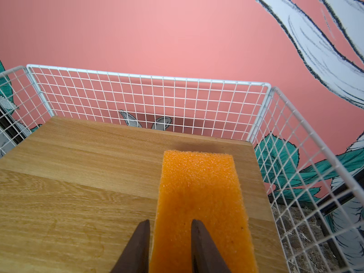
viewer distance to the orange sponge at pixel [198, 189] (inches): 5
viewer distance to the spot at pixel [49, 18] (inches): 13
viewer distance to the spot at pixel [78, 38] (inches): 14
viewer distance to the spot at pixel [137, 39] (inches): 14
